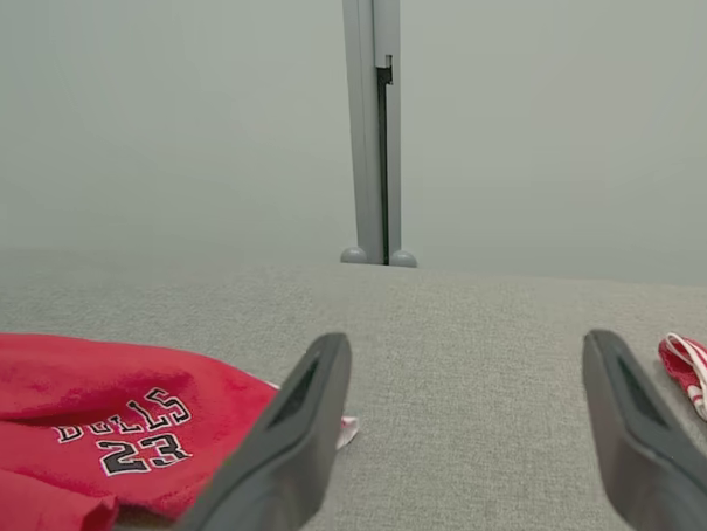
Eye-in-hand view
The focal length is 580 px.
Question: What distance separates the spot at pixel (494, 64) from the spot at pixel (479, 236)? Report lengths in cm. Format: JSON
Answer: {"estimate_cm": 23.4}

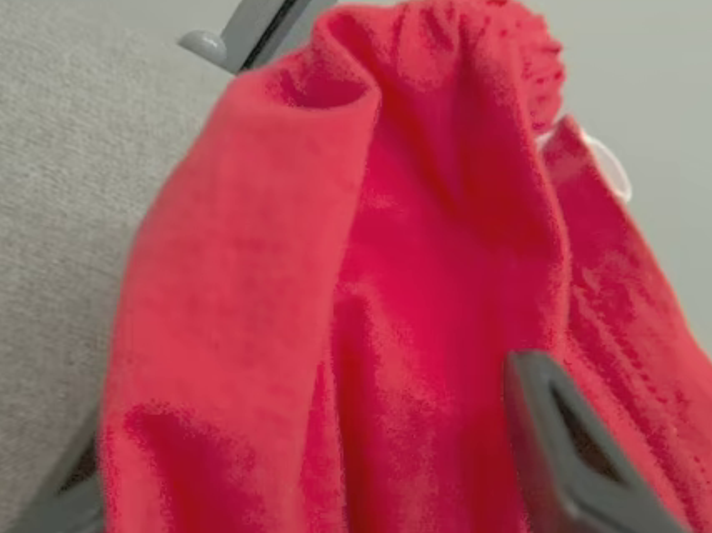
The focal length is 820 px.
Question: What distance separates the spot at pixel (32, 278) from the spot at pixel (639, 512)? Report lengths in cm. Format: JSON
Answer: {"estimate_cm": 16.1}

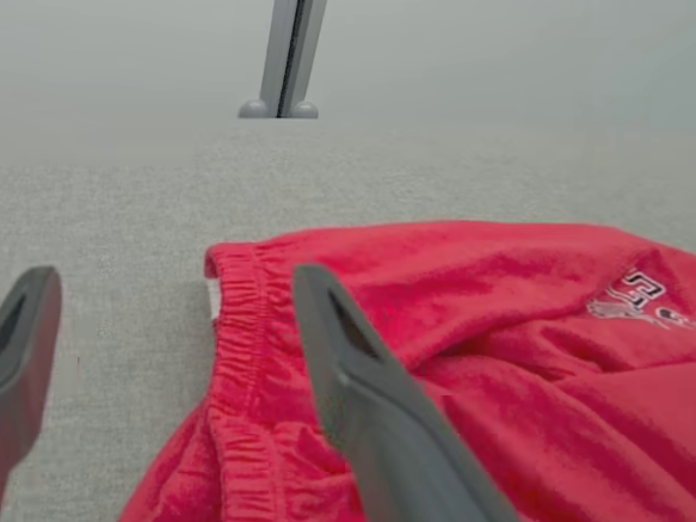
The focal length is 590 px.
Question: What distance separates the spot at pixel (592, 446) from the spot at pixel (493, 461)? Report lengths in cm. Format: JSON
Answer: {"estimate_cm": 3.5}

